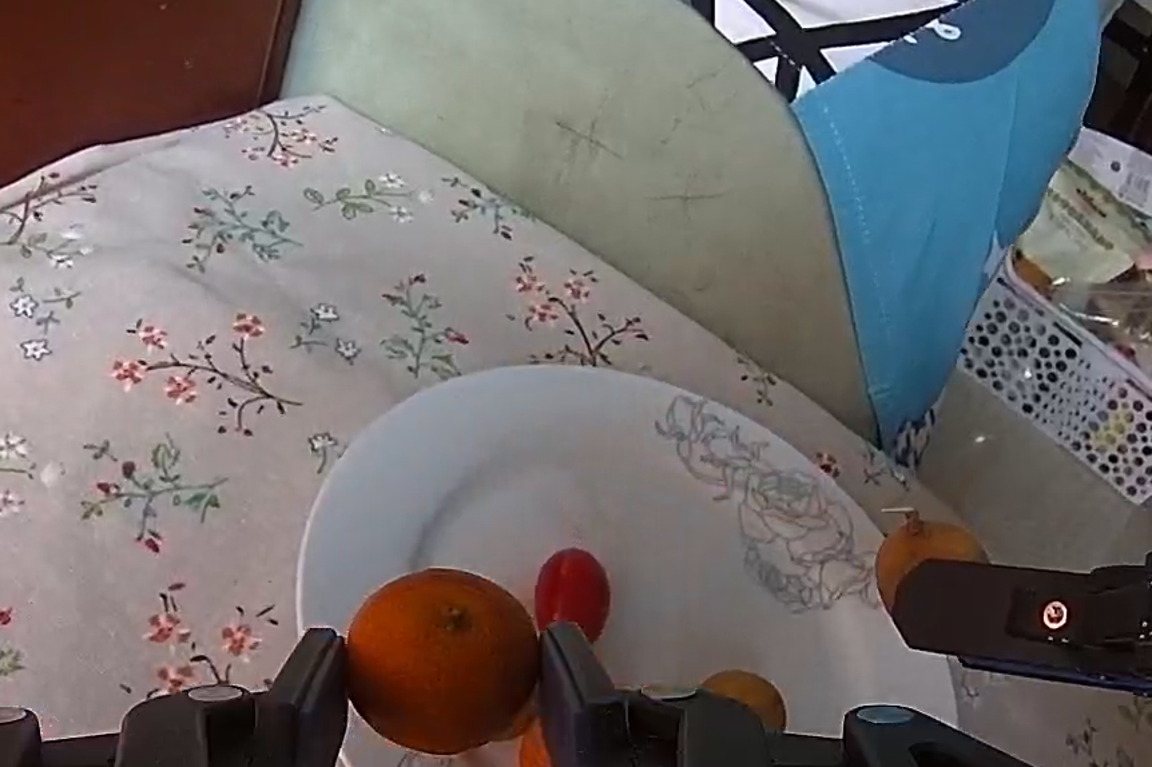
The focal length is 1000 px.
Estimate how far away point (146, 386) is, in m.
0.304
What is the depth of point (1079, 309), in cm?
102.9
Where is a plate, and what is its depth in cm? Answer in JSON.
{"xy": [734, 557], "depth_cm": 31.2}
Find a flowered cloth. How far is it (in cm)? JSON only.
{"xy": [30, 460], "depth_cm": 27.0}
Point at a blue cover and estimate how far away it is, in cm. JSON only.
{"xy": [920, 14], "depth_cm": 29.7}
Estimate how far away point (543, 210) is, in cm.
42.0
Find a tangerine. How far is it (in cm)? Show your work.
Pixel: (437, 654)
Opposite edges: (443, 569), (443, 754)
Size in the image = 754 - 569 = 185 px
Physical size ≈ 2.8 cm
Depth = focal length × physical size / size in the image = 1000 × 2.8 / 185 = 15.1 cm
